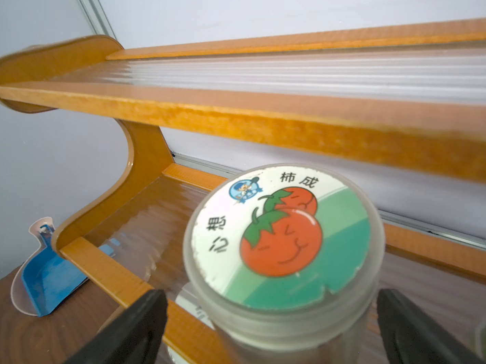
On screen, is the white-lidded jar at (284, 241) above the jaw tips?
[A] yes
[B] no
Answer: A
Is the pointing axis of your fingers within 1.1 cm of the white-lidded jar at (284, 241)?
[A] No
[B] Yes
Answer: A
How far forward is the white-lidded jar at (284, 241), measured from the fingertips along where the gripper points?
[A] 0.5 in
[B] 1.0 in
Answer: A
